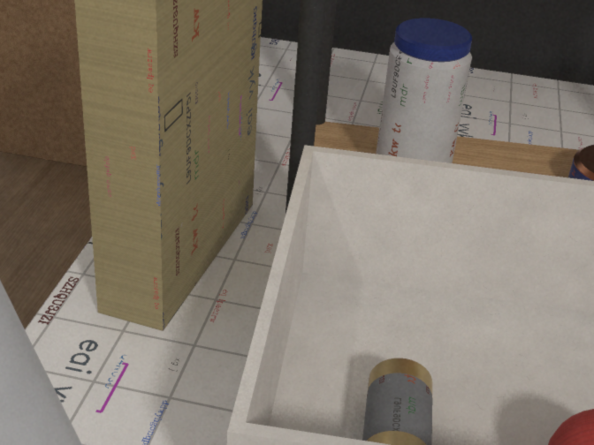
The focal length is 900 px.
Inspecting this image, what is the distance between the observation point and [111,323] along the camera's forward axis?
27.10 inches

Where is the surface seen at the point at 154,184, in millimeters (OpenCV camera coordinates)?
(-97, -26, 612)

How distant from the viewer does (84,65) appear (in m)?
0.579

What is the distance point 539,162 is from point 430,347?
0.325 meters

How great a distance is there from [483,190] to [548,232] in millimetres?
63

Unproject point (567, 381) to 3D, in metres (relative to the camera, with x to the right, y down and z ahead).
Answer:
(0.200, 0.118, 0.665)

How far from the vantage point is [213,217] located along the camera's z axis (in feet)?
2.417

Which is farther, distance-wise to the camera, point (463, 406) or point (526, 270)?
point (526, 270)

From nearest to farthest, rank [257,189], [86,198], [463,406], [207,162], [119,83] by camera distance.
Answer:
[119,83], [463,406], [207,162], [257,189], [86,198]

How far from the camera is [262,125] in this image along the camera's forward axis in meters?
0.971

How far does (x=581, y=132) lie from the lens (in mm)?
1007

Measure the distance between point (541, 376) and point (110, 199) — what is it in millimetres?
340

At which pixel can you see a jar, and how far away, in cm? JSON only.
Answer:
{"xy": [424, 90], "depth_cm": 79.4}

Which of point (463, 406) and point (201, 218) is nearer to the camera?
point (463, 406)

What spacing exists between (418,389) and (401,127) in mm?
305

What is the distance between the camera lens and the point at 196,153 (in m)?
0.664

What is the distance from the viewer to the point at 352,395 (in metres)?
0.638

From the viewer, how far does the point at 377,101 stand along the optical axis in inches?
40.85
